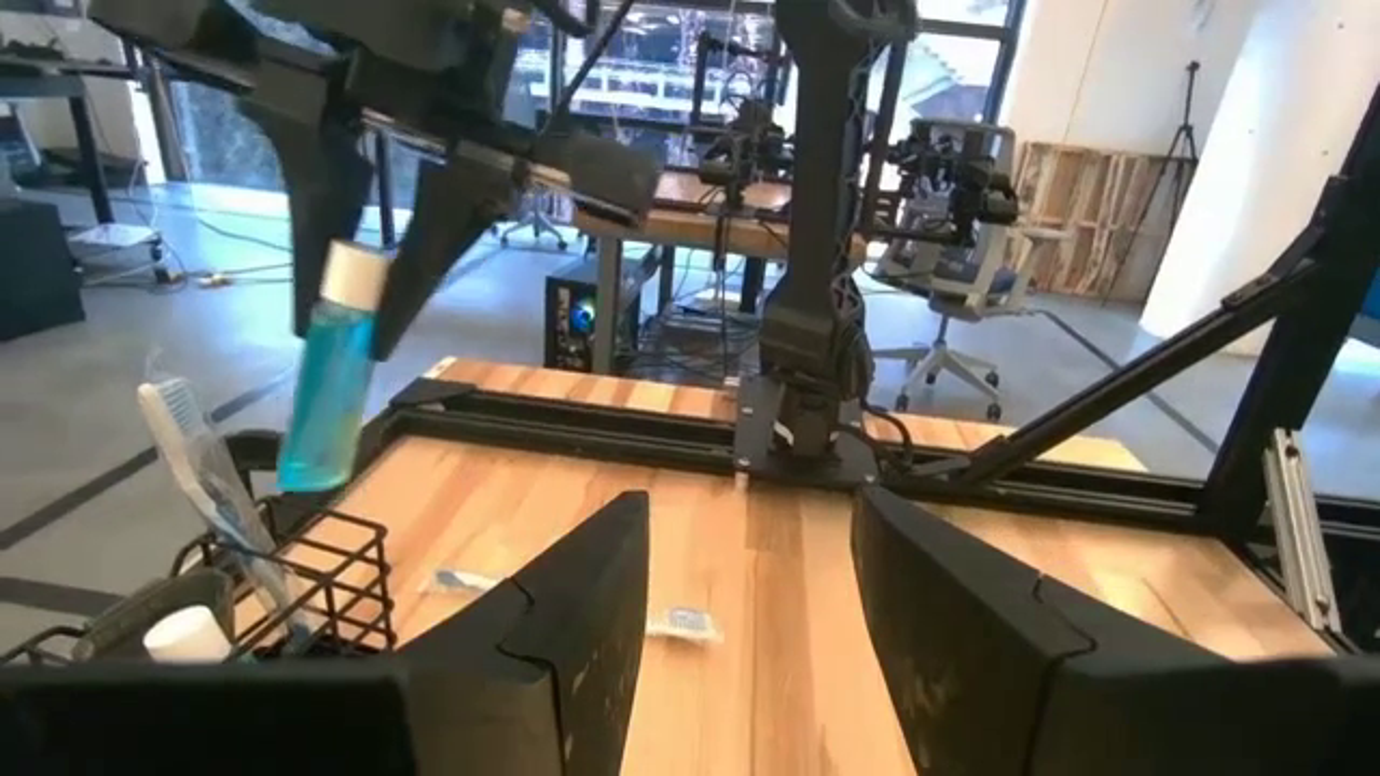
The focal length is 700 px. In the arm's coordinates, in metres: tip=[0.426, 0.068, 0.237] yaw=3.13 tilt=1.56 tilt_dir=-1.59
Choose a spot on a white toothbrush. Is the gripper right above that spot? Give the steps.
White toothbrush: at (205, 466)
Where the gripper would land: below the image
Offset right in the image ≈ -0.207 m
Offset up in the image ≈ 0.164 m
Image right, in the arm's axes = (cos(yaw), sin(yaw)) = (cos(3.13), sin(3.13)) = (-1.000, 0.012)
Image up, in the arm's axes = (-sin(yaw), cos(yaw)) = (-0.012, -1.000)
Move = offset right × image right + offset up × image up = -0.207 × (-1.000, 0.012) + 0.164 × (-0.012, -1.000) = (0.205, -0.166) m
New position = tip + move = (0.426, 0.068) + (0.205, -0.166) = (0.631, -0.098) m
Distance to move = √(0.205² + (-0.166)²) = 0.264 m
Lined up (within 0.02 m)? 0.264 ≥ 0.02, so no
